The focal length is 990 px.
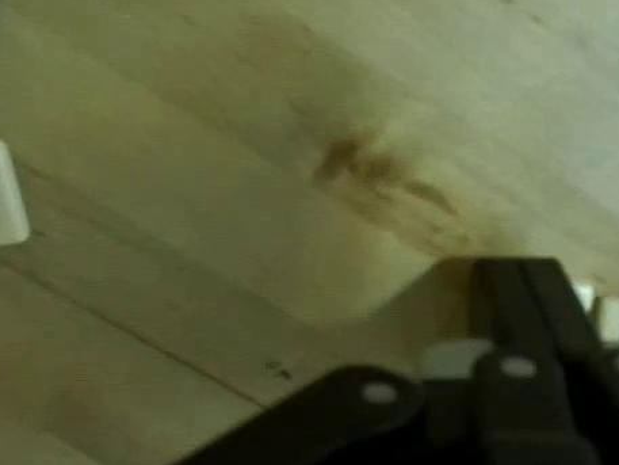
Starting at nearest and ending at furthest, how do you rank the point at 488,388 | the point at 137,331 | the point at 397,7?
1. the point at 488,388
2. the point at 397,7
3. the point at 137,331

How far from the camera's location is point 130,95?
17.3 cm

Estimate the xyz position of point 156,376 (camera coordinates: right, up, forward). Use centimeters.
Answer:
(-2.9, -2.7, 18.9)

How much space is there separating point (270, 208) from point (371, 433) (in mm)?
71

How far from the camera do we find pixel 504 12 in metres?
0.162

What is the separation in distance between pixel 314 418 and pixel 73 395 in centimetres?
9.0

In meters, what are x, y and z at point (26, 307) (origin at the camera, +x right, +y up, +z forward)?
(-0.053, -0.014, 0.187)

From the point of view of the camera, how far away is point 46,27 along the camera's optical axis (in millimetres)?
171

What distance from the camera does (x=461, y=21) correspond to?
163 millimetres

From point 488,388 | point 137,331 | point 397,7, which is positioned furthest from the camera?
point 137,331

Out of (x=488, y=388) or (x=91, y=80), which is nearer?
(x=488, y=388)

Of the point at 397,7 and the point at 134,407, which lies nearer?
the point at 397,7

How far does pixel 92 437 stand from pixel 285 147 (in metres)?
0.070

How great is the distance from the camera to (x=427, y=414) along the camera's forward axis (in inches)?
4.86

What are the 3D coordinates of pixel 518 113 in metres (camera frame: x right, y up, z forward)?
(0.035, 0.020, 0.167)

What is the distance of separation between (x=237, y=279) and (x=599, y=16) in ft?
0.253

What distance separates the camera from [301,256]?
7.03 inches

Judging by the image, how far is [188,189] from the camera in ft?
0.581

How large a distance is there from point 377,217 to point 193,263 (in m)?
0.035

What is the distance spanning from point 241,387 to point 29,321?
4.2 centimetres

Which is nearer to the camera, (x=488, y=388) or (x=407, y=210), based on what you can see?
(x=488, y=388)

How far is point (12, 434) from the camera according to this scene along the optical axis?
19.6 centimetres

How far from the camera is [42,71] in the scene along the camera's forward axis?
173 mm
